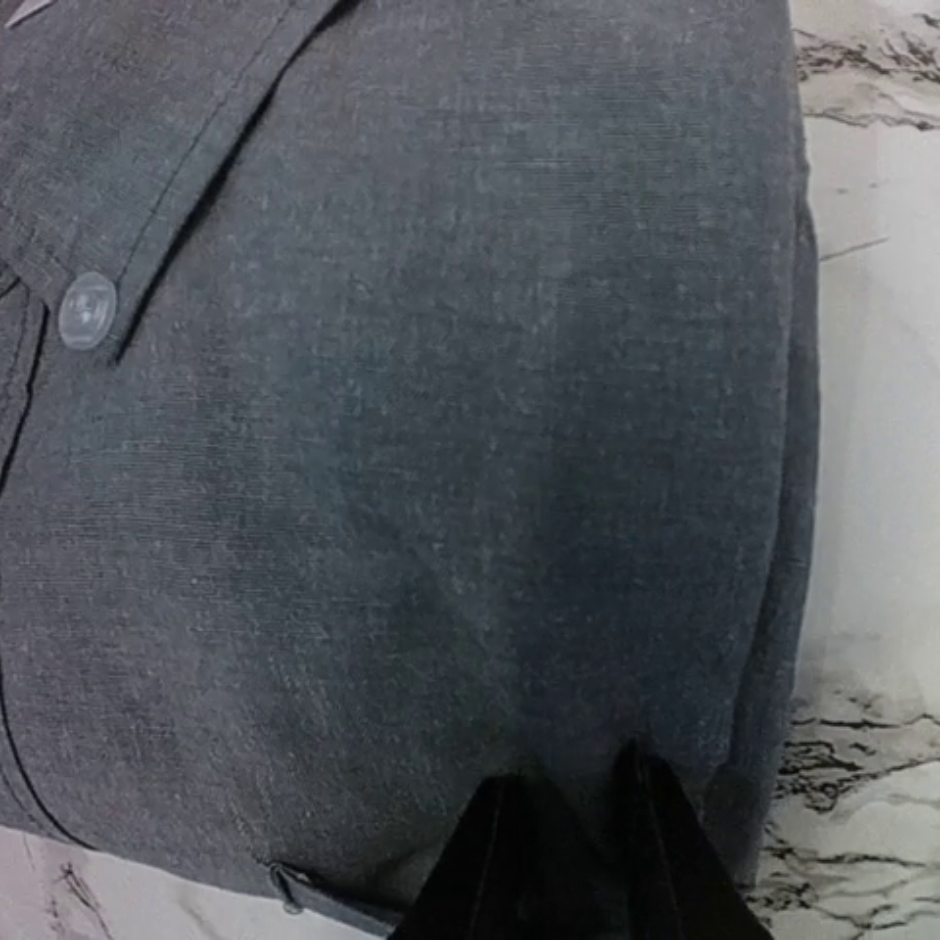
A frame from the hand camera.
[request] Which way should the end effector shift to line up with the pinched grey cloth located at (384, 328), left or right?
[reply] left
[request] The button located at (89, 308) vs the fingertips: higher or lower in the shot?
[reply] higher
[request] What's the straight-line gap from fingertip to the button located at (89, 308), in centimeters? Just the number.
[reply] 12.8
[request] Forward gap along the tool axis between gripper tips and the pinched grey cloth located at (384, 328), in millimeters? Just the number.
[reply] 40
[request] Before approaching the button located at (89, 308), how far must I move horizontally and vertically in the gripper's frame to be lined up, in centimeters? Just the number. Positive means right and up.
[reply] (-9.6, 6.7)
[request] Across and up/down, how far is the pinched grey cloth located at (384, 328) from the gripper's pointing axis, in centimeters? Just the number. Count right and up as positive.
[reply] (-2.9, 6.2)
